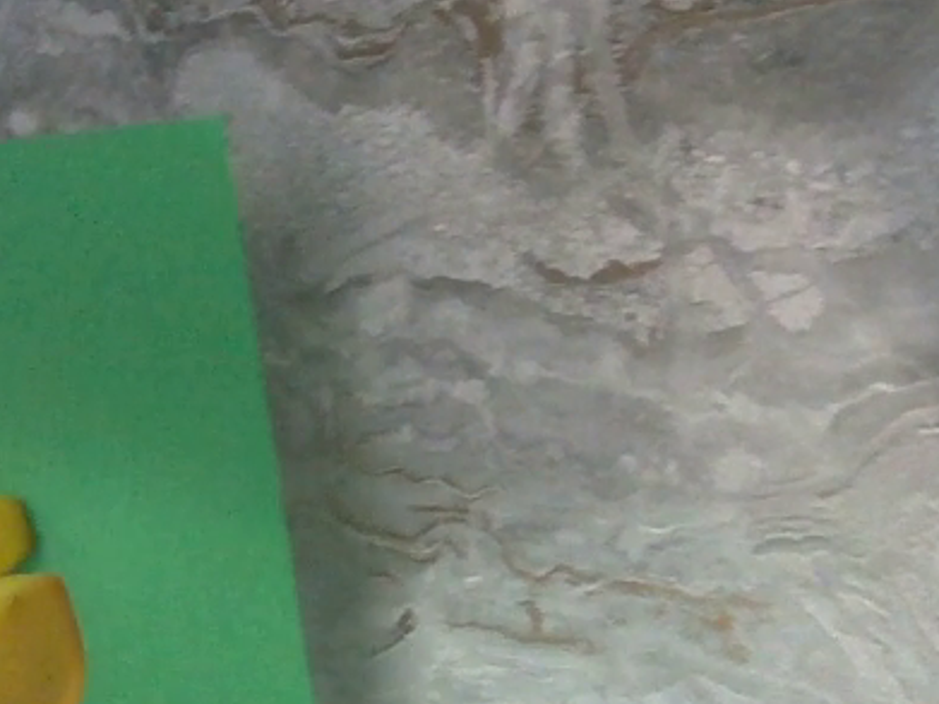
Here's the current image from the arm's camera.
Along the gripper's pointing direction, the green paper sheet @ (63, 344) lies ahead of the fingertips by 13.1 cm.
To reach the green paper sheet, the hand has to go left.
